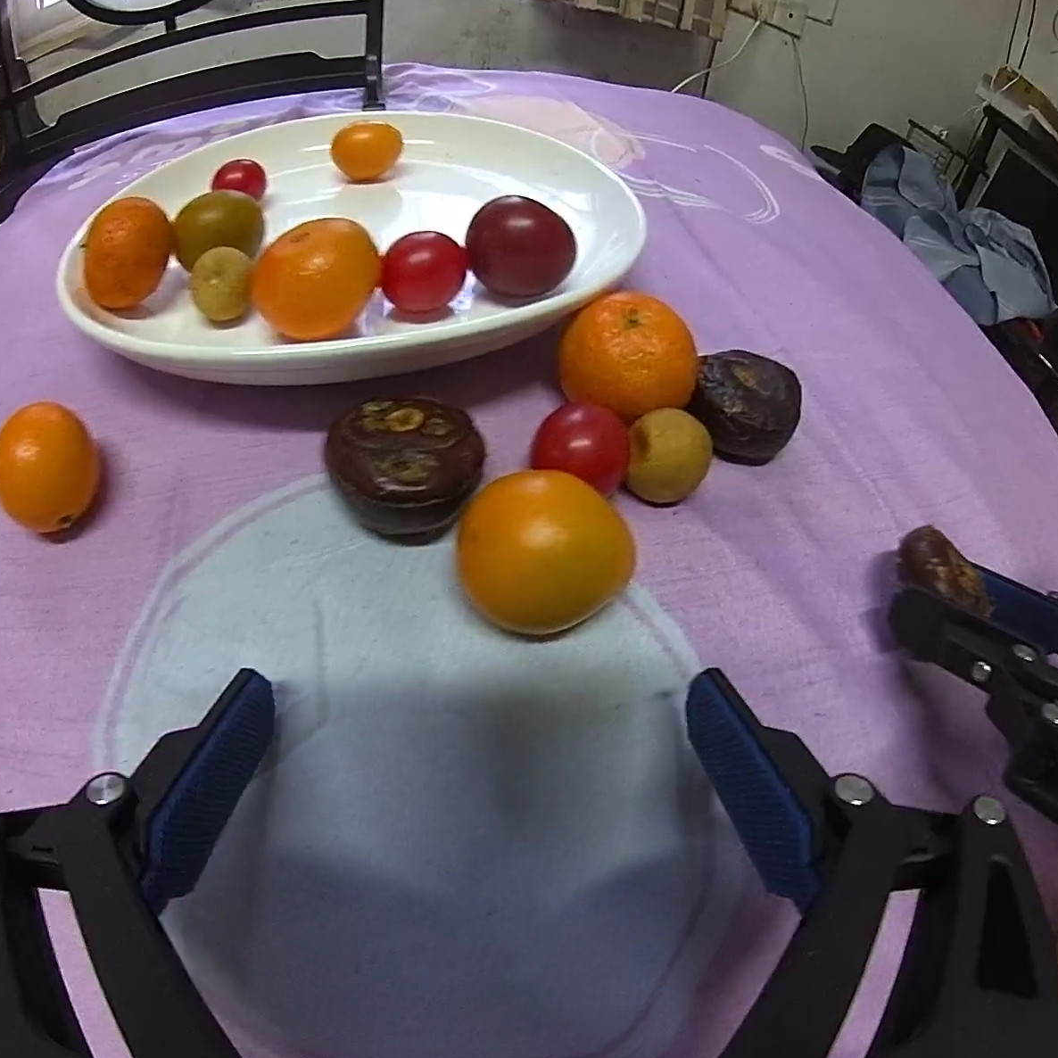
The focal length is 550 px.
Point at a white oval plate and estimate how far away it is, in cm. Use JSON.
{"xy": [458, 161], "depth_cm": 26.4}
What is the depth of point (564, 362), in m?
0.162
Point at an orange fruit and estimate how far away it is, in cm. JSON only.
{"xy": [542, 547], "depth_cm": 11.3}
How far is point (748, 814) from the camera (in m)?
0.079
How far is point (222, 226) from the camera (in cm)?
17.0
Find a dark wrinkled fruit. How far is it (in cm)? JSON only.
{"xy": [746, 401], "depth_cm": 15.9}
